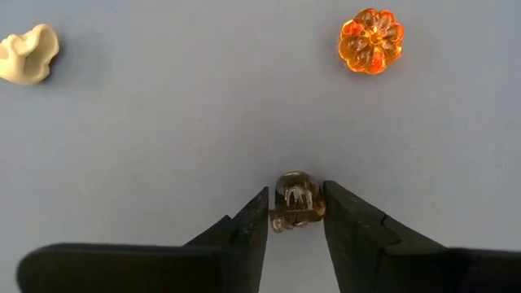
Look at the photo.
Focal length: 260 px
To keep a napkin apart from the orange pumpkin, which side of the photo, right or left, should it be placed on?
Left
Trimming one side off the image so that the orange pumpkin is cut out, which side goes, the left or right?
Right
